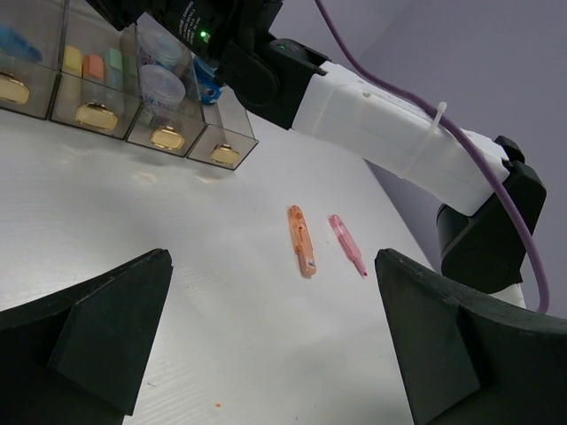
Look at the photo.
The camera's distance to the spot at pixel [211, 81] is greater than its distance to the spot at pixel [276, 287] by nine centimetres.
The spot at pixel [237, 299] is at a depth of thirty-nine centimetres.
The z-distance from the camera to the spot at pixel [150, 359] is thirty centimetres.
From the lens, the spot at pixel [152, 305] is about thirteen centimetres away.
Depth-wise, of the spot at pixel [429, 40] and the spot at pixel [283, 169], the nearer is the spot at pixel [283, 169].
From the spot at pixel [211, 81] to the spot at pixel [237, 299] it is thirty-four centimetres.
